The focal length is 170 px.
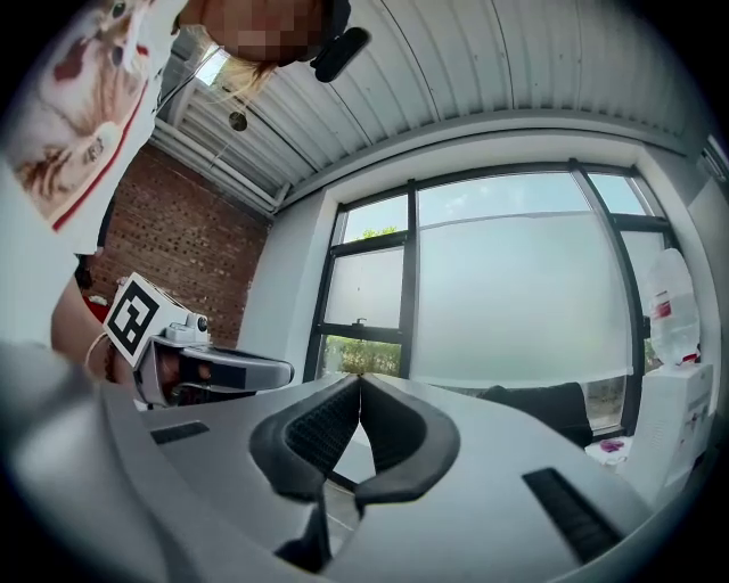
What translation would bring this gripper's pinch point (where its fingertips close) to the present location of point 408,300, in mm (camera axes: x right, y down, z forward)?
(351, 41, 1184)

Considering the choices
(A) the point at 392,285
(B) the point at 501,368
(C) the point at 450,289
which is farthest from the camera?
(A) the point at 392,285

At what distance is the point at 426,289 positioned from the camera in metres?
1.312

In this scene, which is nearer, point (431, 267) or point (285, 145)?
point (431, 267)

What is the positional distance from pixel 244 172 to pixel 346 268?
211.6cm

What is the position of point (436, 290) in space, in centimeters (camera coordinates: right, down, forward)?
(56.7, 2.4, 126.6)

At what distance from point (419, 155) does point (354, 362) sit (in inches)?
80.13

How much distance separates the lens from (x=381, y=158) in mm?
1576

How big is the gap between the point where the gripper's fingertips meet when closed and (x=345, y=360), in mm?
1492

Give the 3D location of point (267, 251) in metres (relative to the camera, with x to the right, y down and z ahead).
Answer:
(-1.379, -0.526, 2.242)

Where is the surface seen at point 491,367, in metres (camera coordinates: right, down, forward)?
(0.828, 0.515, 0.902)

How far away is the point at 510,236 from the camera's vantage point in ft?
3.546

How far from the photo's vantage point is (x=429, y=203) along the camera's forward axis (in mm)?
1576

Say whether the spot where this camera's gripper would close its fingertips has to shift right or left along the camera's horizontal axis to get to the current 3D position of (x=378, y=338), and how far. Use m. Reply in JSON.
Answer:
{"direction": "right", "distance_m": 0.126}

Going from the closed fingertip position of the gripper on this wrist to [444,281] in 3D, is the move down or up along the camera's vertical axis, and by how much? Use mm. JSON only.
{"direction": "up", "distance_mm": 99}

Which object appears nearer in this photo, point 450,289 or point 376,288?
point 450,289

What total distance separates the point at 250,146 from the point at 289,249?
1.470 metres

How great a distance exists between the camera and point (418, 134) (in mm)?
1297

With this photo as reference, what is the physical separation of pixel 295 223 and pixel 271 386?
2.277m

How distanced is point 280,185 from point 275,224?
621 millimetres

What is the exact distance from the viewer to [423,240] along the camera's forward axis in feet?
4.827

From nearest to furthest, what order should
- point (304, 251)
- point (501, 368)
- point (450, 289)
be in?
point (501, 368), point (450, 289), point (304, 251)

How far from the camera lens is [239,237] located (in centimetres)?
202.8

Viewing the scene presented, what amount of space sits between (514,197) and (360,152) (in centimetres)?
166.8

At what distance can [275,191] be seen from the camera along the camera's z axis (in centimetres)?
230.7

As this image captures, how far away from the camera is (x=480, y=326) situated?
1026mm

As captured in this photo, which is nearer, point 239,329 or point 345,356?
point 345,356
